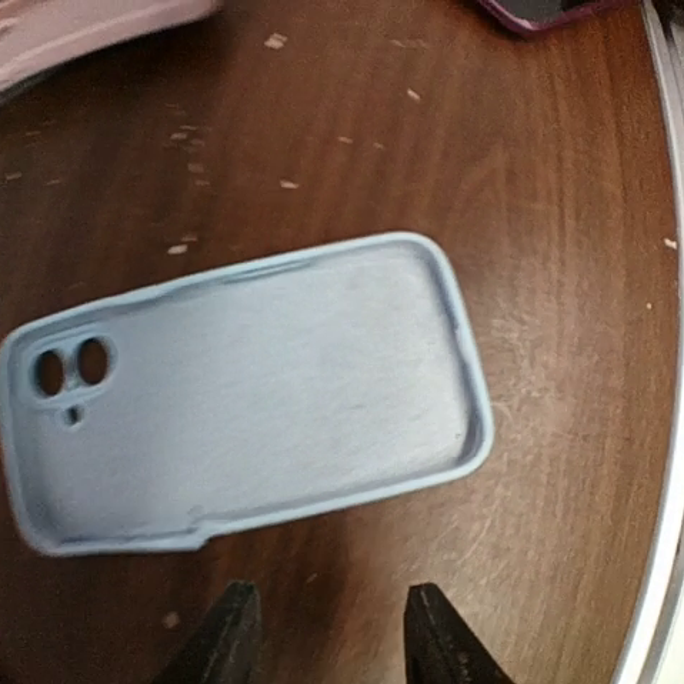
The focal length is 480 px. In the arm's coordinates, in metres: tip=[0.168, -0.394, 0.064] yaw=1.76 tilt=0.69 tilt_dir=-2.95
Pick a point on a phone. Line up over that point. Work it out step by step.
Phone: pixel (536, 22)
Going straight down, the gripper lands at: (333, 571)
Error right in the picture: about 0.092 m
Error up in the picture: about 0.219 m
Picture right, in the arm's axes = (cos(yaw), sin(yaw)) = (cos(1.76), sin(1.76)) = (-0.188, 0.982)
Picture up, in the arm's axes = (-sin(yaw), cos(yaw)) = (-0.982, -0.188)
Move = error right * picture right + error up * picture up = 0.092 * (-0.188, 0.982) + 0.219 * (-0.982, -0.188) = (-0.232, 0.049) m
New position = tip + move = (0.168, -0.394) + (-0.232, 0.049) = (-0.064, -0.345) m
Distance to move = sqrt((-0.232)^2 + 0.049^2) = 0.237 m
Lined up already (within 0.02 m)? 0.237 >= 0.02, so no
